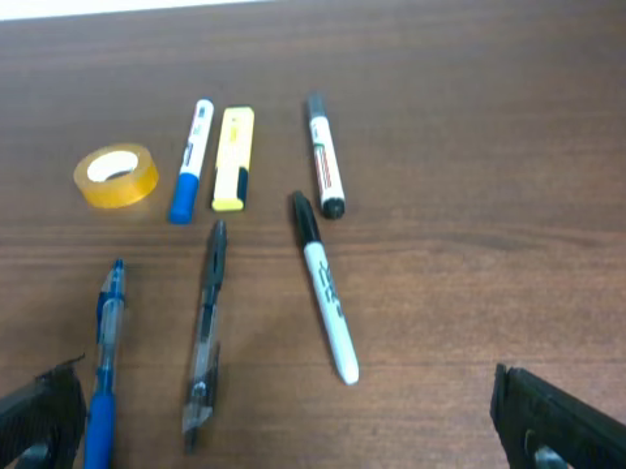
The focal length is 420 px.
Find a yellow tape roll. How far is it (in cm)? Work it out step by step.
Pixel: (111, 190)
Edges: (81, 190), (151, 161)
Span in the image = sqrt((151 - 81)^2 + (190 - 161)^2) = 76 px
True span: about 5.3 cm
Distance = focal length * true span / span in the image = 420 * 5.3 / 76 = 29.3 cm
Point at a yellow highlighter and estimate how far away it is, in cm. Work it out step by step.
Pixel: (239, 116)
Edges: (217, 157), (250, 160)
Span in the image = sqrt((250 - 217)^2 + (160 - 157)^2) = 33 px
True span: about 2.5 cm
Distance = focal length * true span / span in the image = 420 * 2.5 / 33 = 31.8 cm
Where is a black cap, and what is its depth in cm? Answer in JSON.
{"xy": [303, 213], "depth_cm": 28.3}
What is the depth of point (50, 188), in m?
0.330
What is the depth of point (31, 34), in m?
0.524
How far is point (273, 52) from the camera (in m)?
0.451
